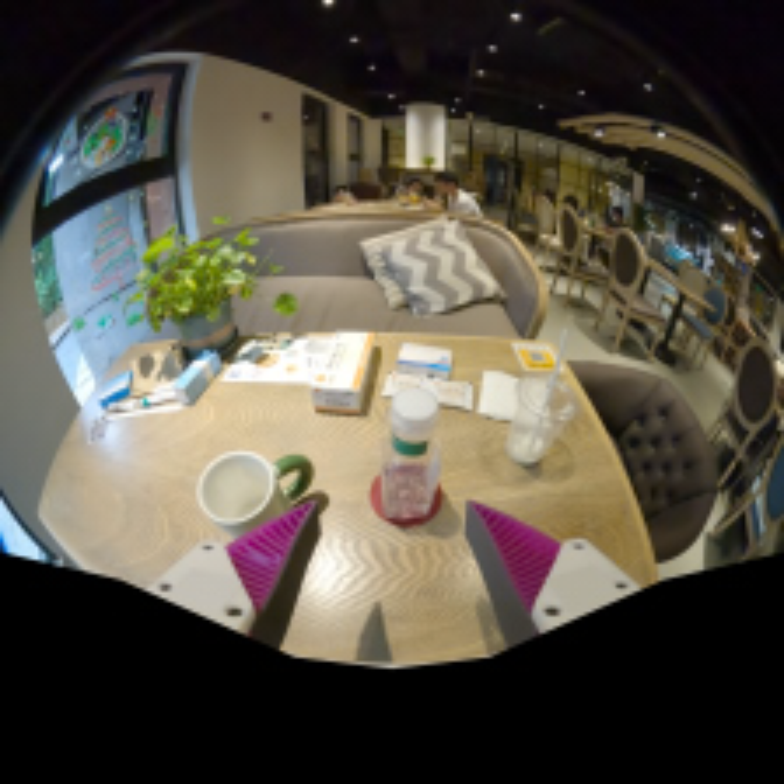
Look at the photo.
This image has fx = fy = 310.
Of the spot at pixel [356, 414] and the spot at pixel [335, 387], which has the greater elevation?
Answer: spot at pixel [335, 387]
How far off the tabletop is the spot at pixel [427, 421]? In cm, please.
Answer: 16.2
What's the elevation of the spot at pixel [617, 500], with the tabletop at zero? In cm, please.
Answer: 0.0
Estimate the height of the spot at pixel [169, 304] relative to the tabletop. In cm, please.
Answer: 15.4
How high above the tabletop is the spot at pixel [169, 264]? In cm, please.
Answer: 22.5
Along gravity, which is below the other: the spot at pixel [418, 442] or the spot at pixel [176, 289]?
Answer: spot at pixel [418, 442]
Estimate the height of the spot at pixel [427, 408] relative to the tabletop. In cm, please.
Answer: 16.6
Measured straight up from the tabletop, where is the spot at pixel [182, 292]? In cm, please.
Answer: 17.2
